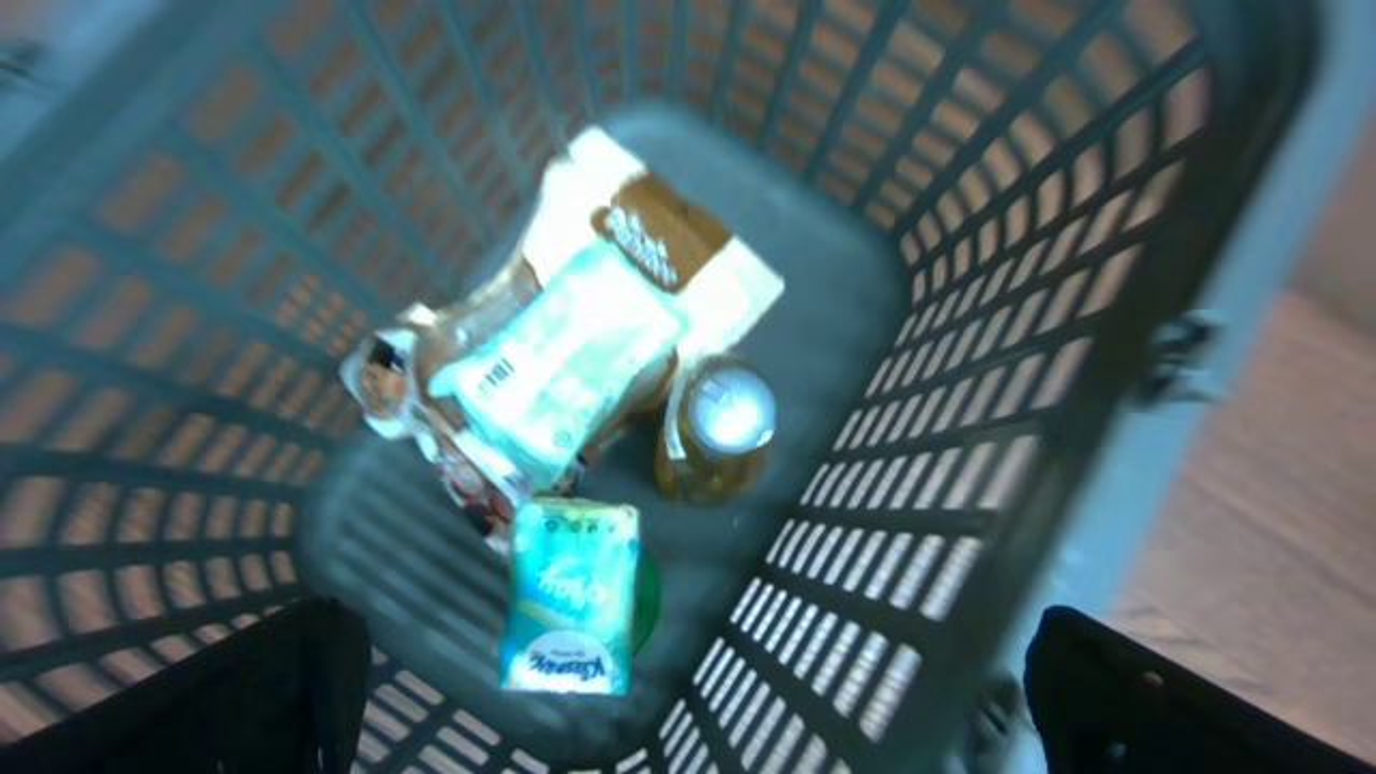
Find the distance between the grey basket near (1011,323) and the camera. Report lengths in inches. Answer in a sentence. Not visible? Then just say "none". In this image, the depth of the grey basket near (1011,323) is roughly 10.8 inches.
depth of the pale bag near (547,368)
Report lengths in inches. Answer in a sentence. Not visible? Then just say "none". The depth of the pale bag near (547,368) is 14.1 inches.
